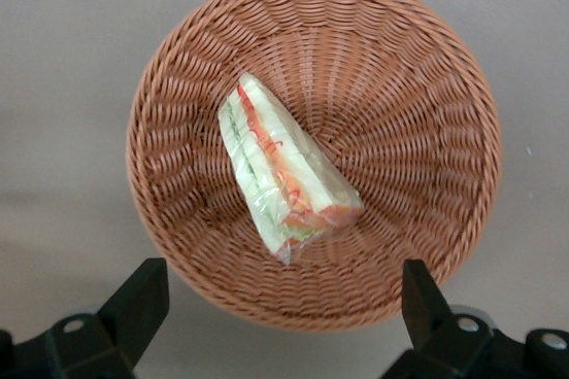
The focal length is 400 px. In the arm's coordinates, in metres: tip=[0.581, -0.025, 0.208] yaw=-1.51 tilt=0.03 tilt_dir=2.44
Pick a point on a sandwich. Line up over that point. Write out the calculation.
Sandwich: pixel (282, 174)
Going straight down, the gripper lands at: (300, 195)
Offset right in the image ≈ -0.012 m
Offset up in the image ≈ 0.010 m
Image right, in the arm's axes = (cos(yaw), sin(yaw)) = (cos(-1.51), sin(-1.51)) = (0.061, -0.998)
Image up, in the arm's axes = (-sin(yaw), cos(yaw)) = (0.998, 0.061)
Move = offset right * image right + offset up * image up = -0.012 * (0.061, -0.998) + 0.010 * (0.998, 0.061) = (0.009, 0.013) m
Target = tip + move = (0.581, -0.025) + (0.009, 0.013) = (0.590, -0.012) m
Distance to move = sqrt(0.009^2 + 0.013^2) = 0.016 m
Already lined up (within 0.02 m)? 0.016 < 0.02, so yes
